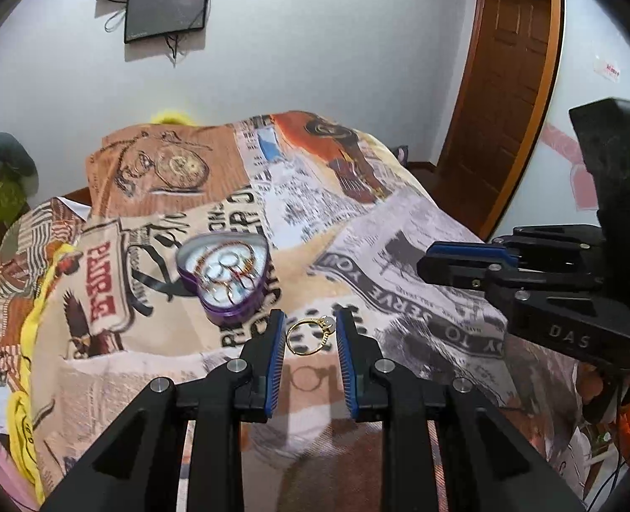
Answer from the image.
Depth-wise, which is further back, the spot at pixel (190, 396) or the spot at pixel (331, 113)?
the spot at pixel (331, 113)
Figure out whether the spot at pixel (374, 440) or the spot at pixel (385, 344) is nearer the camera.
the spot at pixel (374, 440)
Work out how far the spot at pixel (488, 150) is from the camera's viewpoint. Answer in m. Round it.
about 1.48 m
Depth order question: does the spot at pixel (493, 245) come after the spot at pixel (436, 335) going away from the camera?
no
